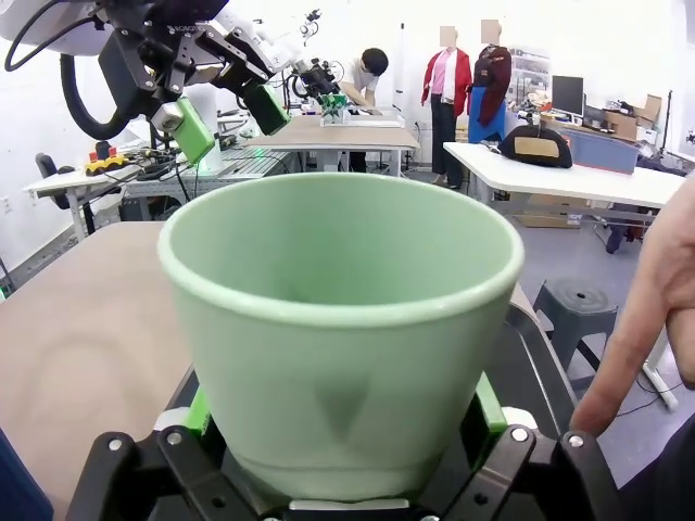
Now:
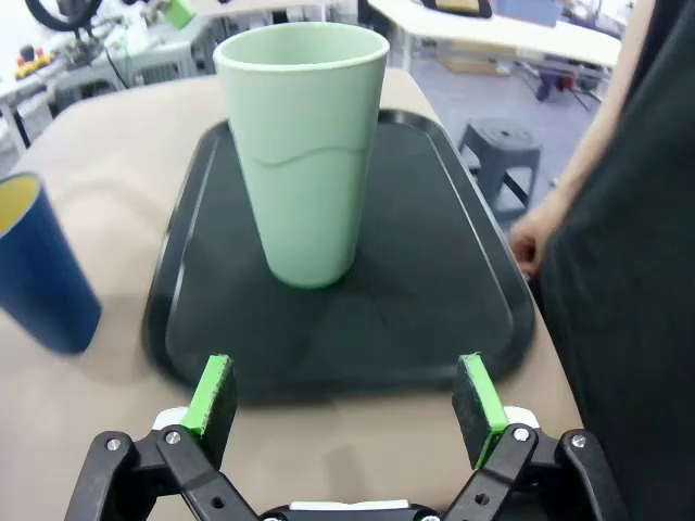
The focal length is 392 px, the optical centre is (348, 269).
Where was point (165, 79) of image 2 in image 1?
hidden
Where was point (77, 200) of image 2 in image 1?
[72, 348]
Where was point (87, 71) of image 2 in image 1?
[156, 184]
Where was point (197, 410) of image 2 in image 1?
on the gripper
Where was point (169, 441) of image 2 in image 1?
on the gripper
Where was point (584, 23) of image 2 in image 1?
[652, 165]
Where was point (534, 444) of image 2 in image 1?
on the gripper
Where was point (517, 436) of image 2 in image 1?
on the gripper
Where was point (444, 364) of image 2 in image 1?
out of view
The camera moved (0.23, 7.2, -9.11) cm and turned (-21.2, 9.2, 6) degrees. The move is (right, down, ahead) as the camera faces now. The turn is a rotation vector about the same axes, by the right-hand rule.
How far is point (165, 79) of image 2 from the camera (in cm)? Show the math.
In image 1: hidden, so can't triangulate
Depth ≈ 129.1 cm
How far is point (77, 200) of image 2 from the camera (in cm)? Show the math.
In image 1: (72, 348)
Lens distortion: too large to triangulate
Depth ≈ 34.7 cm
